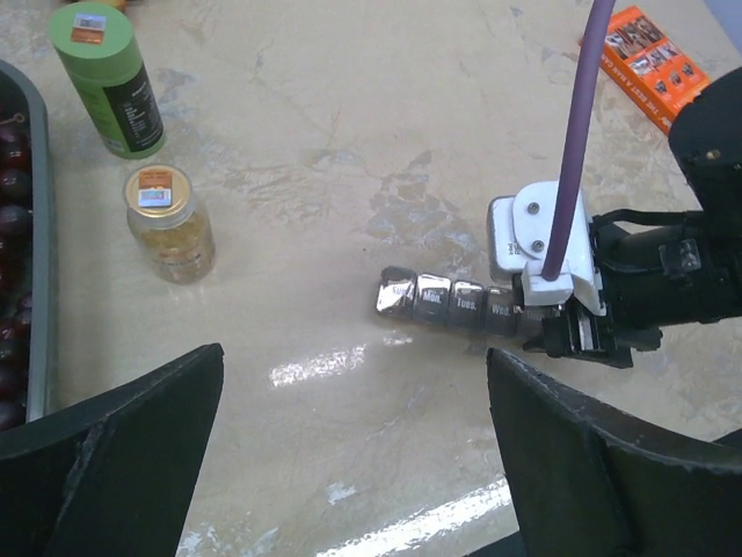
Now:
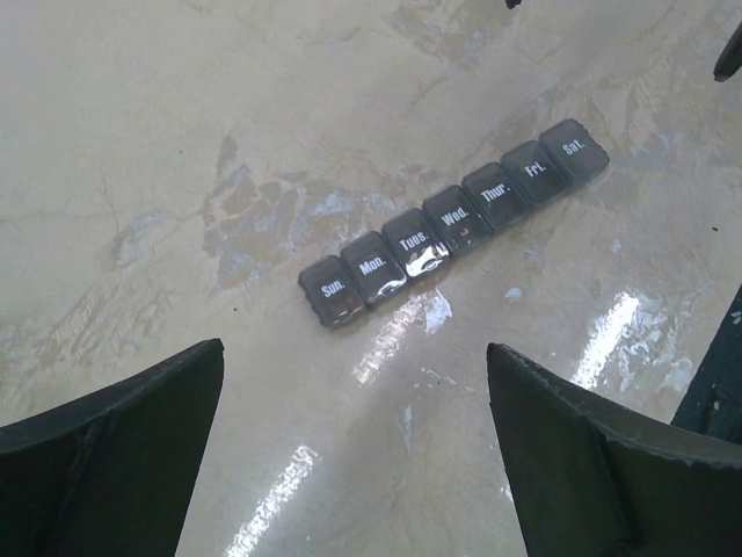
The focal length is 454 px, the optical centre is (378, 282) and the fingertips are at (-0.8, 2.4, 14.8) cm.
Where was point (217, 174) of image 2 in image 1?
[408, 167]
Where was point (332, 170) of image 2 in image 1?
[475, 221]
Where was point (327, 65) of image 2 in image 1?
[513, 162]
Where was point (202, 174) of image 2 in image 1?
[399, 159]
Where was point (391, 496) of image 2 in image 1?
[379, 425]
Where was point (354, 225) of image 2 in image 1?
[465, 262]
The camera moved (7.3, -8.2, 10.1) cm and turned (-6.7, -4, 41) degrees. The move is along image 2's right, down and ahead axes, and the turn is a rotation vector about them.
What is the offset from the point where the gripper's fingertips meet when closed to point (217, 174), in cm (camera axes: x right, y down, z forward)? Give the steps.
Match in image 1: (408, 167)
Lens distortion: small
Without the rotation = (408, 167) rotated by (6.7, 4, -41) degrees = (334, 111)
Parallax in x = 334 − 217 = 117 px
Pixels from centre = 334 − 378 = -44 px
Depth = (focal length × move right − pixels from centre × move ahead) / parallax = (454 × 7.3 − (-44) × 10.1) / 117 = (3314.2 − (-444.4)) / 117 = 3758.6 / 117 = 32.1 cm
Right of the camera = (x − centre x) × depth / focal length = (217 − 378) × 32.1 / 454 = -11.4 cm
Down from the camera = (y − centre y) × depth / focal length = (174 − 282) × 32.1 / 454 = -7.6 cm
Offset = (right, down, depth) − fingertips = (-11.4, -7.6, 32.1) − (-0.8, 2.4, 14.8) = (-10.6, -10.0, 17.3) cm
If I closed now, would that point be between the fingertips? no
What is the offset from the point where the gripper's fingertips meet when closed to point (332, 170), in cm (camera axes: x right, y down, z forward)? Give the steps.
Match in image 1: (475, 221)
Lens distortion: small
Without the rotation = (475, 221) rotated by (6.7, 4, -41) degrees = (424, 107)
Parallax in x = 424 − 332 = 92 px
Pixels from centre = 424 − 378 = 46 px
Depth = (focal length × move right − pixels from centre × move ahead) / parallax = (454 × 7.3 − 46 × 10.1) / 92 = (3314.2 − 464.6) / 92 = 2849.6 / 92 = 31.0 cm
Right of the camera = (x − centre x) × depth / focal length = (332 − 378) × 31.0 / 454 = -3.1 cm
Down from the camera = (y − centre y) × depth / focal length = (170 − 282) × 31.0 / 454 = -7.6 cm
Offset = (right, down, depth) − fingertips = (-3.1, -7.6, 31.0) − (-0.8, 2.4, 14.8) = (-2.3, -10.0, 16.2) cm
If I closed now, would that point be between the fingertips? no
